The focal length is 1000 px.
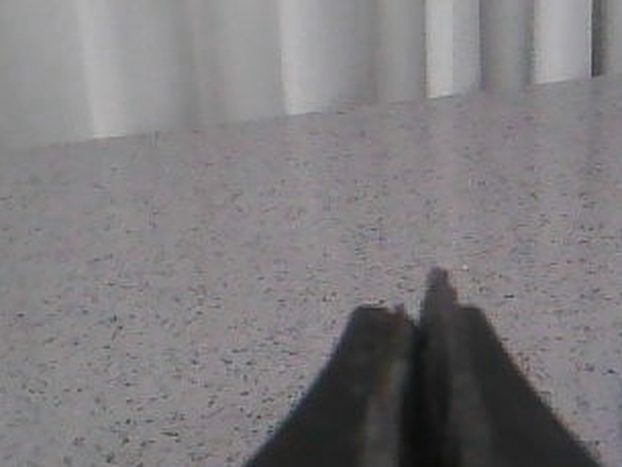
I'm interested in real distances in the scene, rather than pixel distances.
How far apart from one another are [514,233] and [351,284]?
0.098 m

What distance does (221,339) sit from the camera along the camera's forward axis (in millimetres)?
462

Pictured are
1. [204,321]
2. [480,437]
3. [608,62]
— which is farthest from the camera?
[608,62]

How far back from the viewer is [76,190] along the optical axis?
0.629 meters

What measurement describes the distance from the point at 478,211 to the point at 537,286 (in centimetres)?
8.8

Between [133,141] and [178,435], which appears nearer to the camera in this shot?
[178,435]

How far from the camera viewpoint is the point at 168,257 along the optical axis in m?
0.539

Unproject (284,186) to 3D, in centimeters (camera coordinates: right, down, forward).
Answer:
(-1.6, -2.8, 61.0)

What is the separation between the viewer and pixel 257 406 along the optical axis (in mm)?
414

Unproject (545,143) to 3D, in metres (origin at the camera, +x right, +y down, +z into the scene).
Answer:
(0.152, -0.058, 0.635)

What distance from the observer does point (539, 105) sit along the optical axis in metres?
0.702

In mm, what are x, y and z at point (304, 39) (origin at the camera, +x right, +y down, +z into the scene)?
(-5, -137, 707)

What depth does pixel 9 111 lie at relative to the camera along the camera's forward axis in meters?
0.726

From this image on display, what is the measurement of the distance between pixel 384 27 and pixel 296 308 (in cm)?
32.7

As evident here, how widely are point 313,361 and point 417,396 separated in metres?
0.333

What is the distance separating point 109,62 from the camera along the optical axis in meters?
0.687

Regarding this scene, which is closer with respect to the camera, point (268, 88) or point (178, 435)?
point (178, 435)

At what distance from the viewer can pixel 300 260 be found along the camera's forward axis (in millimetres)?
523

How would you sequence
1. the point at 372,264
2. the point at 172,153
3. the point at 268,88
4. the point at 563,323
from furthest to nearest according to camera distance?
the point at 268,88, the point at 172,153, the point at 372,264, the point at 563,323

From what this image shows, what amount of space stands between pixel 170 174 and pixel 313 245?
144 millimetres

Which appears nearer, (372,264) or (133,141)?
(372,264)

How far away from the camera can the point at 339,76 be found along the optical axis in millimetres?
733

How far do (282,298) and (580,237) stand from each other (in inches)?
6.31
